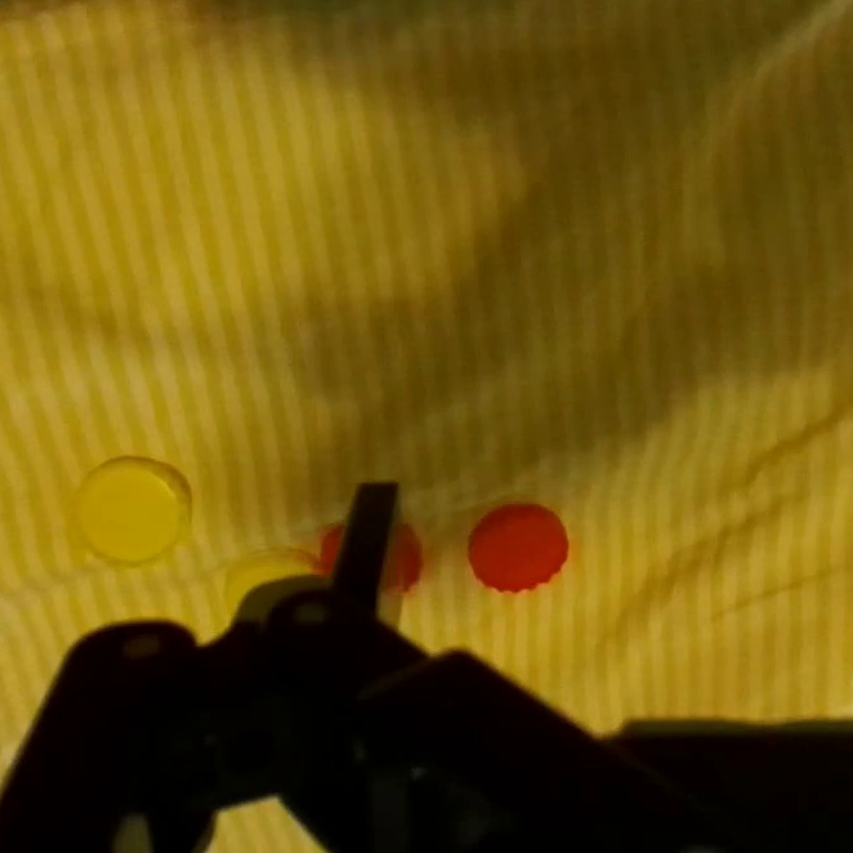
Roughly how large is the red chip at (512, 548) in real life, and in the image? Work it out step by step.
Real size ≈ 3.1 cm
Endpoints: (469, 548), (568, 548)
Size in the image = 568 − 469 = 99 px
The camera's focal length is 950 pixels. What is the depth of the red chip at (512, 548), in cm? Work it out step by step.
Distance = focal length × real size / size in the image = 950 × 3.1 / 99 = 29.7 cm
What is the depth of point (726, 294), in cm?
27.2
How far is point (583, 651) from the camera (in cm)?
30.8
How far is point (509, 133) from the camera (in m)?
0.257
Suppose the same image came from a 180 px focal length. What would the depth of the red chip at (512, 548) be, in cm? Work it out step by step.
Distance = focal length × real size / size in the image = 180 × 3.1 / 99 = 5.6 cm
